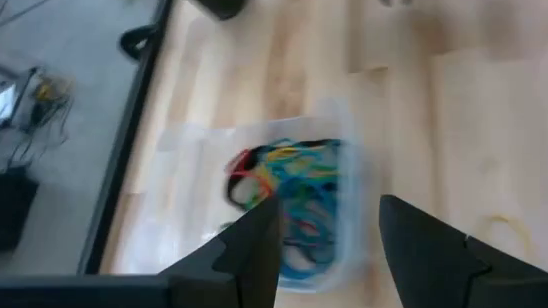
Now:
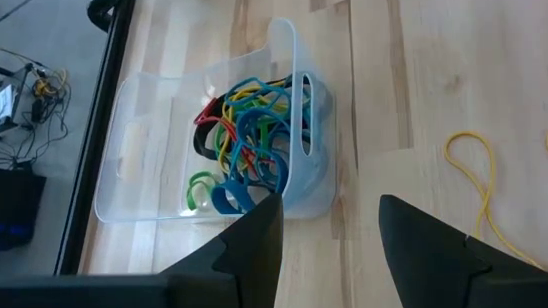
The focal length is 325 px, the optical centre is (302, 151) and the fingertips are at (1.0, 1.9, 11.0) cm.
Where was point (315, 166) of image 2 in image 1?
[352, 233]
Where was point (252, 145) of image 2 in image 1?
[290, 207]
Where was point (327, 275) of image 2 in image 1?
out of view
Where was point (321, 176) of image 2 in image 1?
[357, 243]
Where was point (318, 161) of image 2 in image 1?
[354, 228]
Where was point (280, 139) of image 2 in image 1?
[318, 205]
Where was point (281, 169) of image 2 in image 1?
[320, 235]
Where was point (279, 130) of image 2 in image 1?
[318, 196]
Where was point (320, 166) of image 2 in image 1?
[356, 233]
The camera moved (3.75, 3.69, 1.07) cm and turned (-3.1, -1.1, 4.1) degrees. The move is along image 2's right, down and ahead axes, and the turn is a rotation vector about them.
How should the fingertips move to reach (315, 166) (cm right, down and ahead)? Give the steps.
In image 1: (352, 233)
Lens distortion: small
Without the rotation = (352, 233) rotated by (3.1, 1.1, -4.1) degrees = (363, 211)
Disparity in x = 363 - 315 = 48 px
Pixels from centre = 363 - 302 = 61 px
Depth = (focal length * move right - pixels from centre * move ahead) / disparity = (325 * 3.75 - 61 * 1.07) / 48 = (1218.75 - 65.27) / 48 = 1153.48 / 48 = 24.0 cm
Right of the camera = (x - centre x) * depth / focal length = (315 - 302) * 24.0 / 325 = 1.0 cm
Down from the camera = (y - centre y) * depth / focal length = (166 - 151) * 24.0 / 325 = 1.1 cm
Offset = (right, down, depth) - fingertips = (1.0, 1.1, 24.0) - (1.0, 1.9, 11.0) = (0.0, -0.8, 13.0) cm
If I closed now, would that point be between the fingertips? no
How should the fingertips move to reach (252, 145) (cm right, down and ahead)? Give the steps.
In image 1: (290, 207)
Lens distortion: small
Without the rotation = (290, 207) rotated by (3.1, 1.1, -4.1) degrees = (300, 190)
Disparity in x = 300 - 252 = 48 px
Pixels from centre = 300 - 302 = -2 px
Depth = (focal length * move right - pixels from centre * move ahead) / disparity = (325 * 3.75 - (-2) * 1.07) / 48 = (1218.75 - (-2.14)) / 48 = 1220.89 / 48 = 25.4 cm
Right of the camera = (x - centre x) * depth / focal length = (252 - 302) * 25.4 / 325 = -3.9 cm
Down from the camera = (y - centre y) * depth / focal length = (145 - 151) * 25.4 / 325 = -0.5 cm
Offset = (right, down, depth) - fingertips = (-3.9, -0.5, 25.4) - (1.0, 1.9, 11.0) = (-4.9, -2.4, 14.4) cm
If I closed now, would that point be between the fingertips? no
